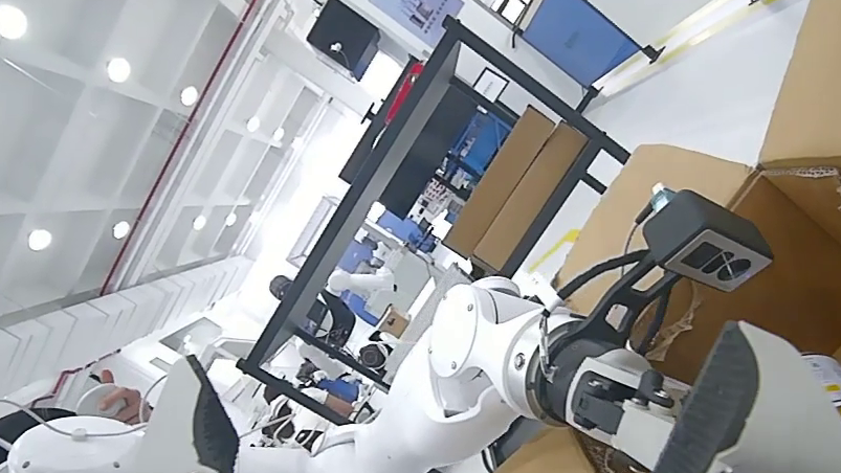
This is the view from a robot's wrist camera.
need width of the box at (527, 167)

128 mm

What's the span of the box at (527, 167) along its longest direction?

298 mm

Let me know the depth of the box at (527, 167).

959 mm

